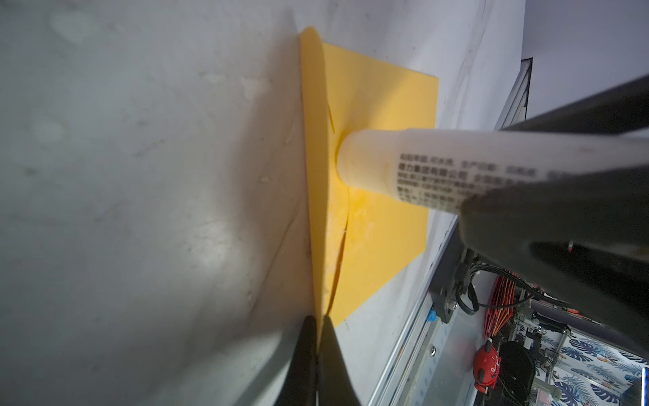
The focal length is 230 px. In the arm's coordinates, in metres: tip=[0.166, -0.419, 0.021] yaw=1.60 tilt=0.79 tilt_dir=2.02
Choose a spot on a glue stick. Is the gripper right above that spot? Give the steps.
Glue stick: at (429, 168)
Where the gripper would land: (311, 322)
Error right in the picture ≈ 0.015 m
Error up in the picture ≈ 0.063 m
Picture right, in the arm's axes = (cos(yaw), sin(yaw)) = (cos(1.60), sin(1.60)) = (-0.029, 1.000)
Picture up, in the arm's axes = (-sin(yaw), cos(yaw)) = (-1.000, -0.029)
Move = error right × picture right + error up × picture up = 0.015 × (-0.029, 1.000) + 0.063 × (-1.000, -0.029) = (-0.063, 0.013) m
Target = tip + move = (0.166, -0.419) + (-0.063, 0.013) = (0.103, -0.406) m
Length of the move = √((-0.063)² + 0.013²) = 0.064 m
Lined up (within 0.02 m)? 0.064 ≥ 0.02, so no
